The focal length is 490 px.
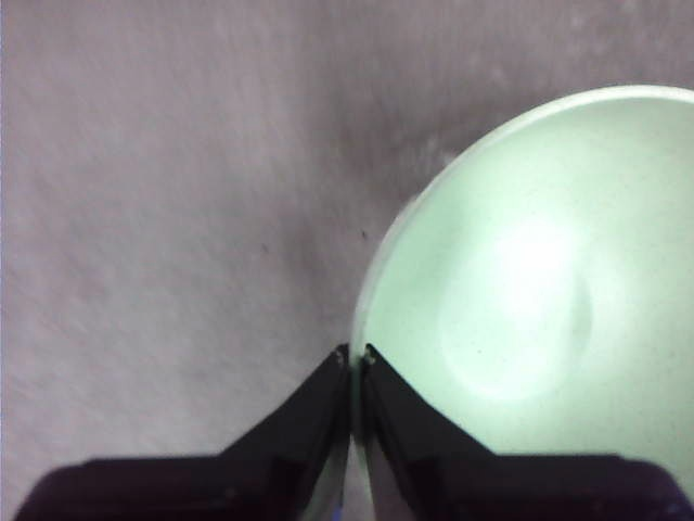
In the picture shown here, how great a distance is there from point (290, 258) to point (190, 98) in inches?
5.99

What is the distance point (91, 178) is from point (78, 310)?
10.2cm

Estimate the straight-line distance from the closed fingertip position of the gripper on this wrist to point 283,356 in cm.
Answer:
22.7

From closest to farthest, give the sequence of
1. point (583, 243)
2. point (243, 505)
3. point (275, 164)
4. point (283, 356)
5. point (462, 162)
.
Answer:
point (243, 505) < point (462, 162) < point (583, 243) < point (283, 356) < point (275, 164)

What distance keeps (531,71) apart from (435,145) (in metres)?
0.09

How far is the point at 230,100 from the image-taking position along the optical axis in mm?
385

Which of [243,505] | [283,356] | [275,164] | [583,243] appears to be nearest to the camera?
[243,505]

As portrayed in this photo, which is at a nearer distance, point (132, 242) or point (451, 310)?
point (451, 310)

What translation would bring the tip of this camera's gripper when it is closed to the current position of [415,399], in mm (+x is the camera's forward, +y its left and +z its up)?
(-34, -12, -1)

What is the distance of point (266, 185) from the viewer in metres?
0.37

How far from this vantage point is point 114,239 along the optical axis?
0.37 m

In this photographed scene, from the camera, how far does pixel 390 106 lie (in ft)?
1.23

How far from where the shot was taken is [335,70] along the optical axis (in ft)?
1.26

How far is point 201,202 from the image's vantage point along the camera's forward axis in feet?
1.22

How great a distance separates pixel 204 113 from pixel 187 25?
0.08 m

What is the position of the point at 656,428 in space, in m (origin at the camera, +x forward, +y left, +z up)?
(0.172, -0.105, -0.058)

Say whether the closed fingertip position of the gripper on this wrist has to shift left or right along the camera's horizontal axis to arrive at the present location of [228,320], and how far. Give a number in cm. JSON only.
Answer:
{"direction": "left", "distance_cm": 9.2}

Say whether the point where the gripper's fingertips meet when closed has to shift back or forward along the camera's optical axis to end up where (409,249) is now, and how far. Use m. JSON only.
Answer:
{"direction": "forward", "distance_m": 0.019}

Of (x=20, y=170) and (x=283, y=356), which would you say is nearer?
(x=283, y=356)

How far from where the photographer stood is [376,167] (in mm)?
368

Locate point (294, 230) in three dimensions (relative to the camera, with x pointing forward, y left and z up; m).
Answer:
(0.365, 0.045, 0.023)

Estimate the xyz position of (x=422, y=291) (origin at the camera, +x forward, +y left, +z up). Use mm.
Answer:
(165, -22, -10)

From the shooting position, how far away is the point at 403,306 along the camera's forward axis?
0.16 meters

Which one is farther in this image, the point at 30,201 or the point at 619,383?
the point at 30,201

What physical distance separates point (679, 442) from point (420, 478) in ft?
0.48

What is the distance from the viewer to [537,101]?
367mm

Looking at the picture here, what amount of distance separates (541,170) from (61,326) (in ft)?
1.16
